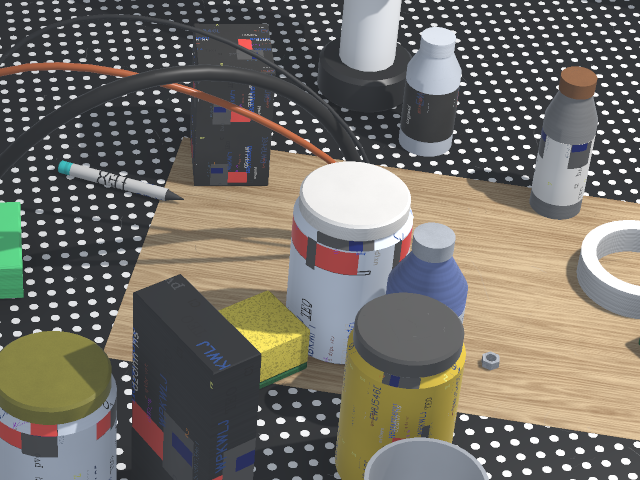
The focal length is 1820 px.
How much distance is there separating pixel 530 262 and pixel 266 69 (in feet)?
0.888

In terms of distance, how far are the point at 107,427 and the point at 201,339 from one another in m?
0.098

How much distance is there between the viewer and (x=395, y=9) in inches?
64.20

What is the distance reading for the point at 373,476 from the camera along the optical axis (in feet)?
3.964

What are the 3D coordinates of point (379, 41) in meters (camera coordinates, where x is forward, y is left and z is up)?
(1.641, -0.054, 0.179)

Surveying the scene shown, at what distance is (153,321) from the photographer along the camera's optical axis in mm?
1165

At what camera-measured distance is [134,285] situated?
145.1cm

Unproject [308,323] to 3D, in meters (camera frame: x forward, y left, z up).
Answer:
(1.374, 0.009, -0.063)

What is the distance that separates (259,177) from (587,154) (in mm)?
279

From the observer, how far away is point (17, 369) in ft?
3.861

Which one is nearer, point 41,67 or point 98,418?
point 98,418

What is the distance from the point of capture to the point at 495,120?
167.4 centimetres

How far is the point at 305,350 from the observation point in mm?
1374

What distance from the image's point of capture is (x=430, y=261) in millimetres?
1285

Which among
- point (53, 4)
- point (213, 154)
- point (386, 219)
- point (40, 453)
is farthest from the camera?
point (53, 4)

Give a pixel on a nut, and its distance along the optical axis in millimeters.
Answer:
[490, 360], 1410 millimeters

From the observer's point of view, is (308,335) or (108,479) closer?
(108,479)

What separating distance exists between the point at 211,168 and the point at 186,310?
0.401 m
